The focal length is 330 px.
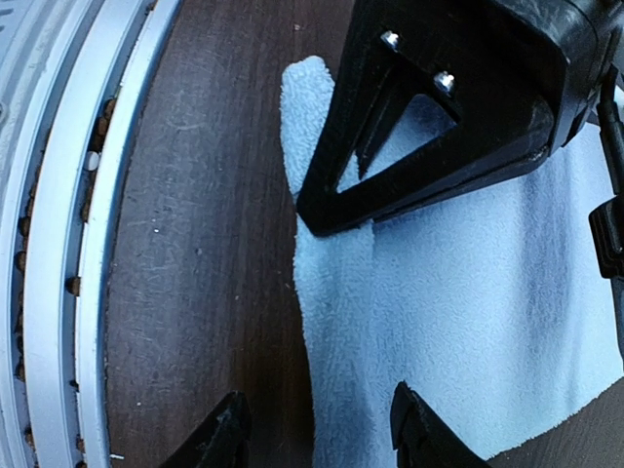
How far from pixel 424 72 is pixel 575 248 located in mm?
148

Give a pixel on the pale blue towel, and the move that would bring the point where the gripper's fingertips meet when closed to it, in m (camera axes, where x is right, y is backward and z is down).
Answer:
[468,293], offset (0.063, -0.037, -0.028)

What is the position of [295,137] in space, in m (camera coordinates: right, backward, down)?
(-0.007, -0.111, -0.033)

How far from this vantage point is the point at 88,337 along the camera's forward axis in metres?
0.105

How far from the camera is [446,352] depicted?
12.4 cm

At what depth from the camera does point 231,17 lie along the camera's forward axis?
12.5 centimetres

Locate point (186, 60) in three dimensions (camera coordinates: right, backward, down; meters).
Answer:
(-0.055, -0.120, -0.072)

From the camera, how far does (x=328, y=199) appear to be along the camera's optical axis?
0.103 m

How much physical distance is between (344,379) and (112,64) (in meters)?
0.159

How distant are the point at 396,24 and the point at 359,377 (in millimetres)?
111

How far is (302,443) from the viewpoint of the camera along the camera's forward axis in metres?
0.120

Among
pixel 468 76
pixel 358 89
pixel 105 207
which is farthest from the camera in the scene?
pixel 105 207

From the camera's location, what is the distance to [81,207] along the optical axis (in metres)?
0.109

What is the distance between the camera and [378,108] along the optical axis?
10.1 cm

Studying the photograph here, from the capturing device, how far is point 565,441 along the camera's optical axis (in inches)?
5.97

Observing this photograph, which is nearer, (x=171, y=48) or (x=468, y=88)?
(x=468, y=88)

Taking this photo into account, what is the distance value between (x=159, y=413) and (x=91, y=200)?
0.090 metres
